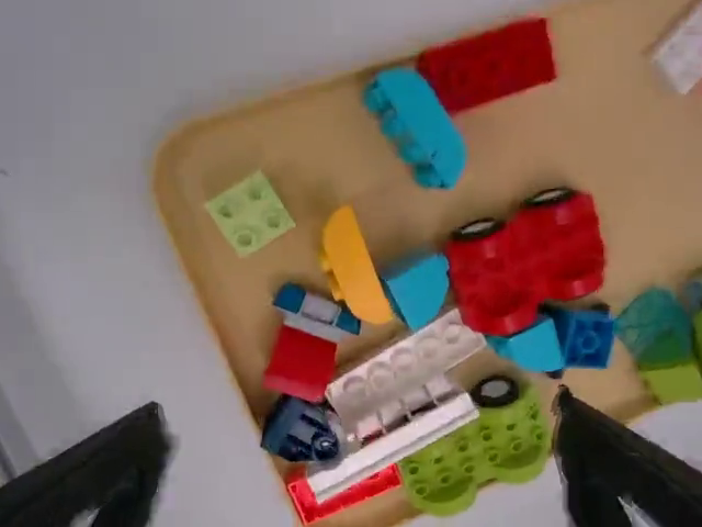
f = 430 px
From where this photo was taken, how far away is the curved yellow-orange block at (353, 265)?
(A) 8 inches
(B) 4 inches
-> A
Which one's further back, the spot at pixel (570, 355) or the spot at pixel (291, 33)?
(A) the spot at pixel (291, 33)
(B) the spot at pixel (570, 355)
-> B
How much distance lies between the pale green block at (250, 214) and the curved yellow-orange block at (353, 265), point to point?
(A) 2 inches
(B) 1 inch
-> A
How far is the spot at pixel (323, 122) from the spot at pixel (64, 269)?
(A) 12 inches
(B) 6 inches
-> B
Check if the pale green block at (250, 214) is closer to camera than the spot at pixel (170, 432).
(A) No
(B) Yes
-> B
